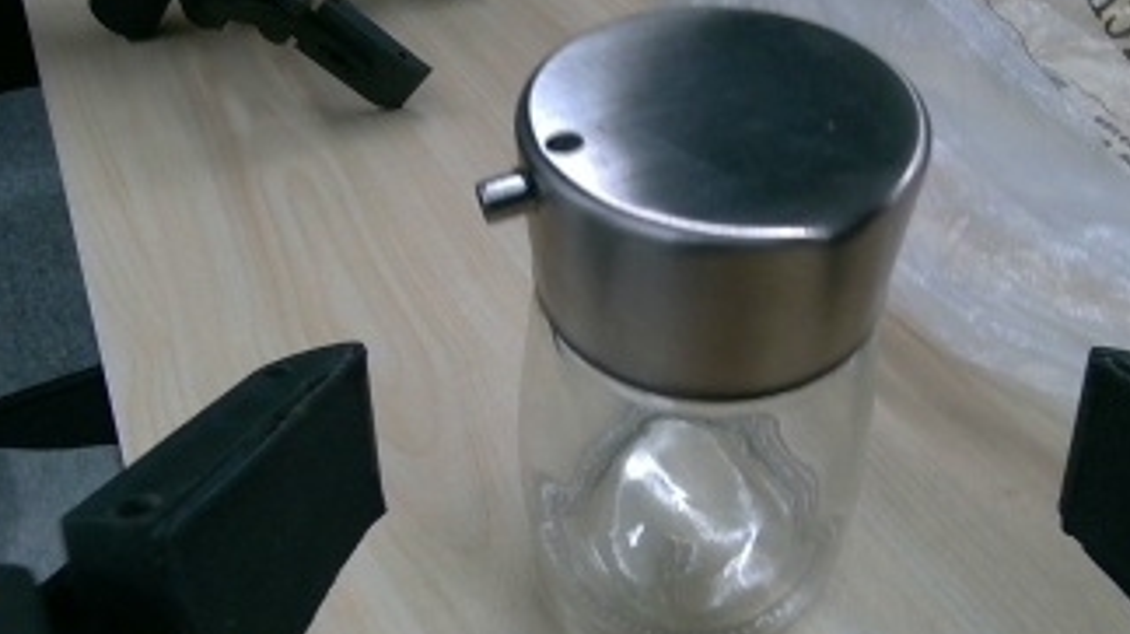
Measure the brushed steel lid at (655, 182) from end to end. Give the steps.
Physical size: about 4.6 cm
Endpoints: (520, 140), (894, 257)
Size in the image = sqrt((894 - 520)^2 + (257 - 140)^2) = 392 px
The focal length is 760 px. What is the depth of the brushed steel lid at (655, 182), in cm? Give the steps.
Distance from the camera = focal length * physical size / size in the image = 760 * 4.6 / 392 = 8.9 cm
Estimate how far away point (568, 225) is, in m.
0.086
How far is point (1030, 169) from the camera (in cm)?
19.3
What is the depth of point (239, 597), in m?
0.066
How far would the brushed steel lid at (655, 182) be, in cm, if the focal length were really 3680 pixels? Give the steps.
Distance from the camera = focal length * physical size / size in the image = 3680 * 4.6 / 392 = 43.2 cm
